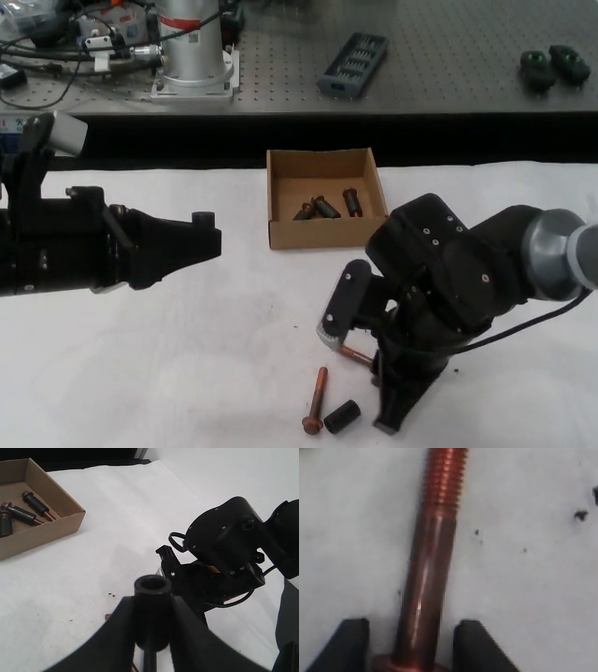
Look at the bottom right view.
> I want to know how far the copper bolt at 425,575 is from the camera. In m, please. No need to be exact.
0.11
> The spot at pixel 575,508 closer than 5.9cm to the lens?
No.
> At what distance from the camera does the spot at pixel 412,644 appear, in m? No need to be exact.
0.11
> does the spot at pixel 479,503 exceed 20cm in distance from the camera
No.
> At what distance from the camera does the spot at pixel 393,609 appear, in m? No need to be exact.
0.11
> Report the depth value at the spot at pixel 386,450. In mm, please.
106
